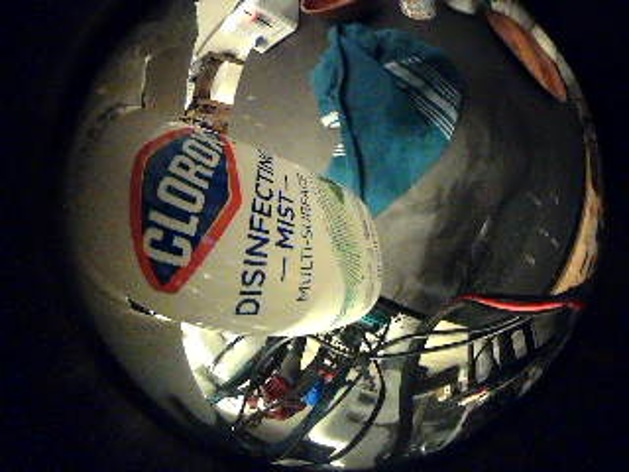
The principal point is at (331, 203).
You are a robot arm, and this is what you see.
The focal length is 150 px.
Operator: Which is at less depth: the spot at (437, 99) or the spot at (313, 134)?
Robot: It's the spot at (437, 99).
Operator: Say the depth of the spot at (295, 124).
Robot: About 12.6 in.
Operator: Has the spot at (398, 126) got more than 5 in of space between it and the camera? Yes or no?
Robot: Yes
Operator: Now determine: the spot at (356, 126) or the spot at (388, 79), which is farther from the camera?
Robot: The spot at (356, 126), it's more distant.
